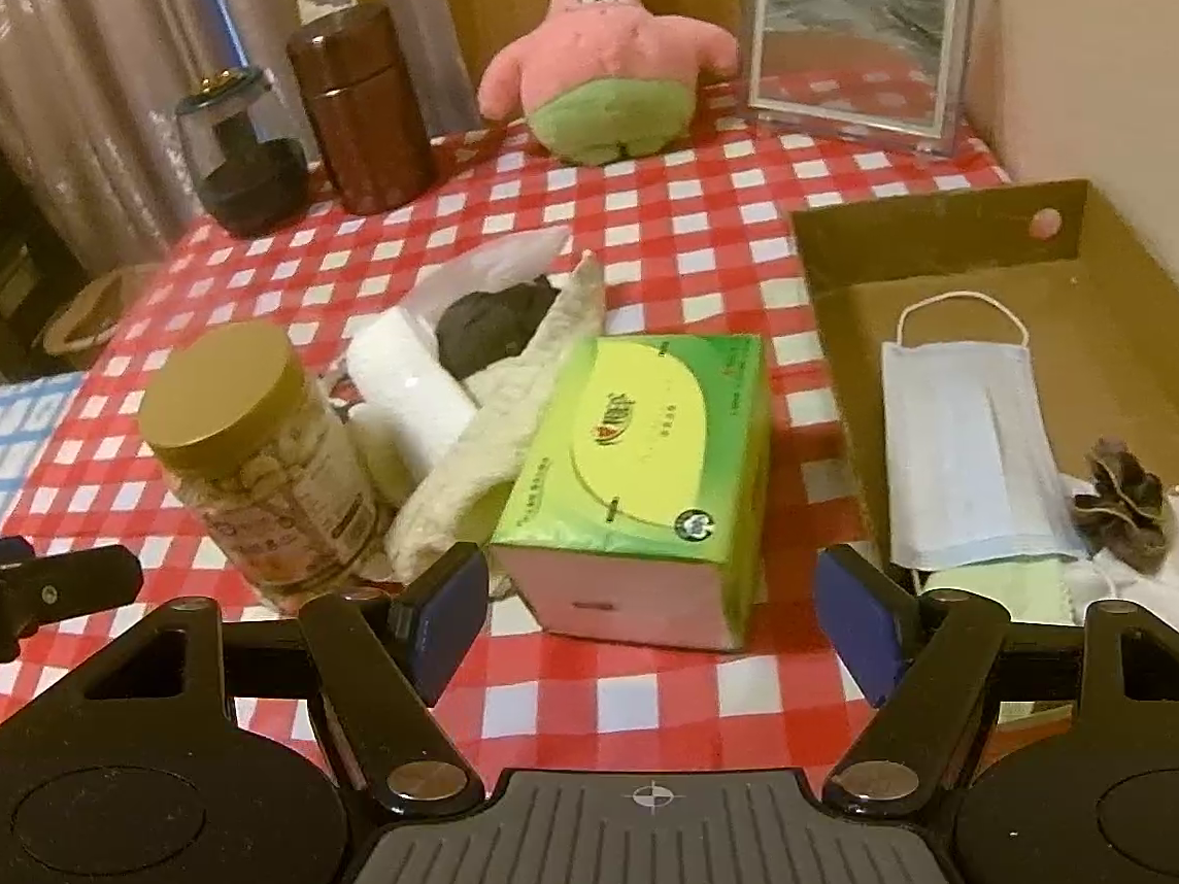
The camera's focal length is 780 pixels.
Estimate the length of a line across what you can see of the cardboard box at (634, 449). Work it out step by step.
Actual size: about 14.5 cm
Edges: (618, 641), (645, 335)
Size in the image = sqrt((645 - 618)^2 + (641 - 335)^2) = 307 px
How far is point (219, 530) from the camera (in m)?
0.341
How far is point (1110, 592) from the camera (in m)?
0.279
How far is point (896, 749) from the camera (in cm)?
6.6
